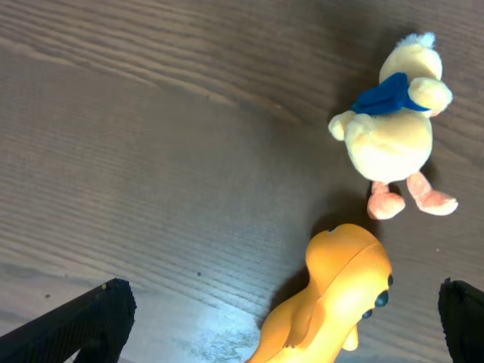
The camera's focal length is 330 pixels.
How far must the arm move sideways so the gripper is aligned with the soft toy at pixel (384, 131), in millimetres? Tell me briefly.
Just about 75 mm to the right.
What's the camera's distance to the soft toy at pixel (384, 131), in millimetres? Tell me briefly.
239 mm.
